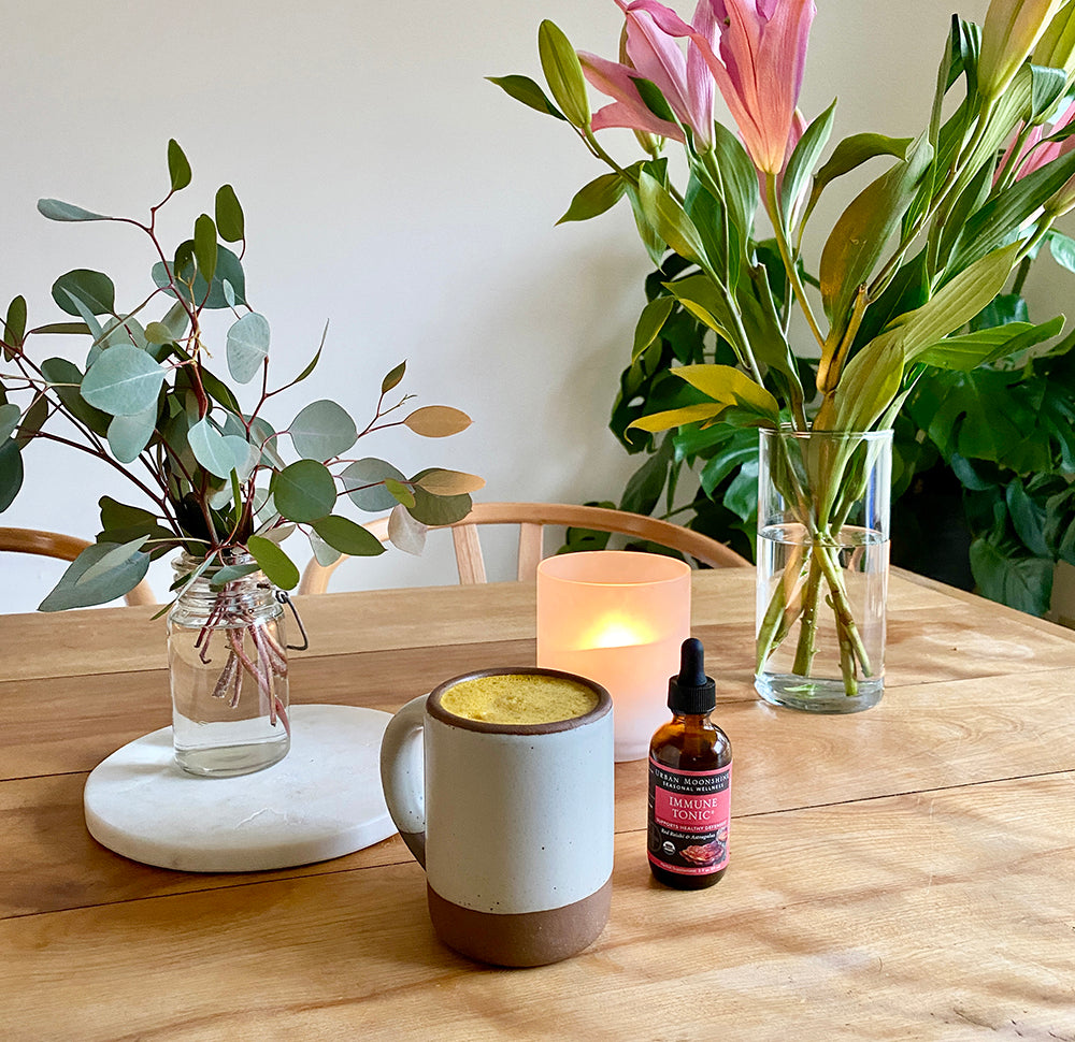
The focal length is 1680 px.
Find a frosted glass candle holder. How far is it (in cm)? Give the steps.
Position in the image: (617, 632)
Edges: (589, 552), (645, 754)
Span in pixels = sqrt((645 - 589)^2 + (754 - 552)^2) = 210 px
Real span: about 12.0 cm
Distance from the camera = focal length * real span / span in pixels = 1680 * 12.0 / 210 = 96.0 cm
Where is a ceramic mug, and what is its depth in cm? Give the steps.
Position in the image: (507, 823)
Edges: (456, 677), (555, 960)
Span in pixels = sqrt((555 - 456)^2 + (960 - 677)^2) = 300 px
Real span: about 13.2 cm
Distance from the camera = focal length * real span / span in pixels = 1680 * 13.2 / 300 = 73.9 cm
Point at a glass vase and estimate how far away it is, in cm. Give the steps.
Position in the image: (823, 567)
Edges: (819, 711), (826, 432)
Span in pixels = sqrt((826 - 819)^2 + (711 - 432)^2) = 279 px
Real span: about 17.1 cm
Distance from the camera = focal length * real span / span in pixels = 1680 * 17.1 / 279 = 103.0 cm
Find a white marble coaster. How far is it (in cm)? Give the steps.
Position in the image: (246, 805)
Edges: (87, 822), (380, 781)
Span in pixels = sqrt((380 - 87)^2 + (822 - 781)^2) = 296 px
Real span: about 15.2 cm
Distance from the camera = focal length * real span / span in pixels = 1680 * 15.2 / 296 = 86.3 cm
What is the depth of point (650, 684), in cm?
96.5
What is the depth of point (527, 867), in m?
0.734
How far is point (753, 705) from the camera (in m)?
1.045
